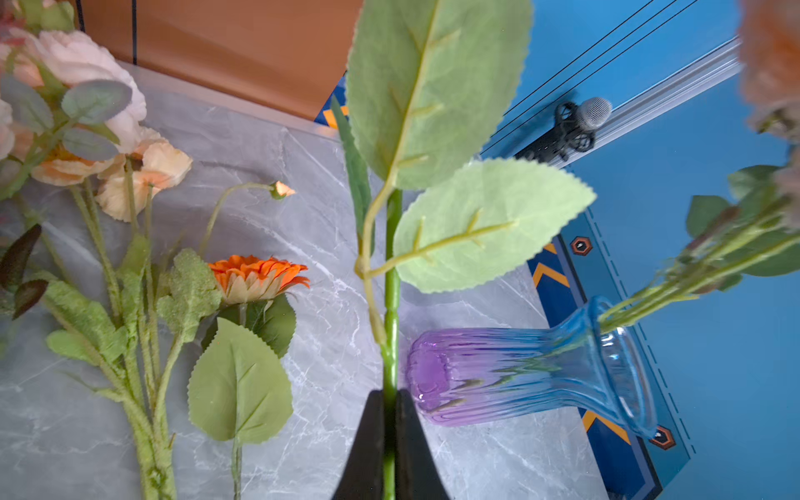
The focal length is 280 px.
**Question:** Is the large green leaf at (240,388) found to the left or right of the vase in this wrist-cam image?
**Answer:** Left

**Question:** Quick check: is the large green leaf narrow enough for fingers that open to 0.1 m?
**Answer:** Yes

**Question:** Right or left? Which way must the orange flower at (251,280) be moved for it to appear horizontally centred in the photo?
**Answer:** Right

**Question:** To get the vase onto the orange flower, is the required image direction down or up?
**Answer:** Up

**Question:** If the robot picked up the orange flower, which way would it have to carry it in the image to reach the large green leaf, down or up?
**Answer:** Down

